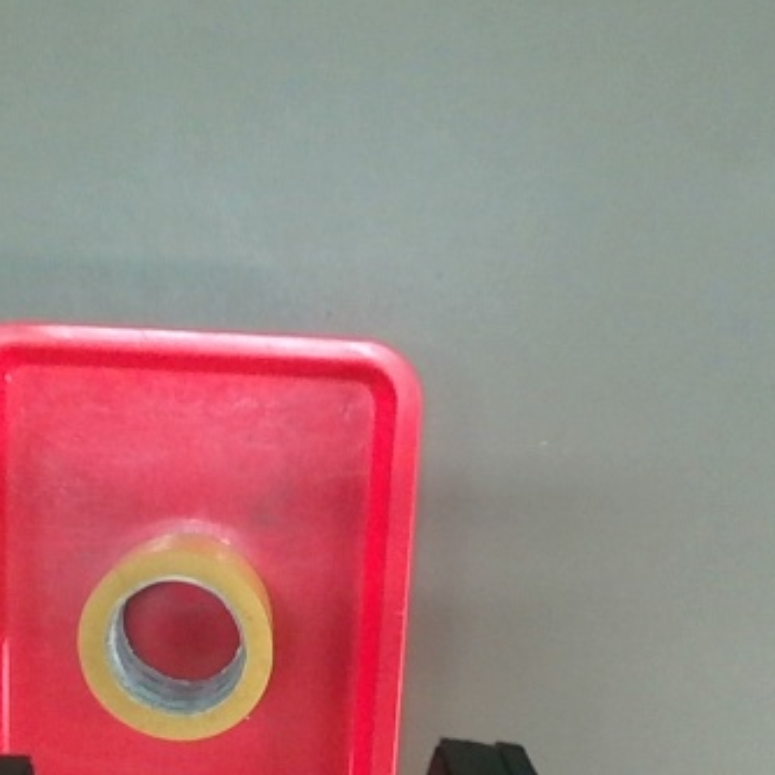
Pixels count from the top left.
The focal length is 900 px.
Moving the tape which way, right or left, would make it less off-centre in the picture?

Right

Compared with the red tray @ [103, 441], is the tape the object that calls for a narrower grip from the robot hand?

Yes

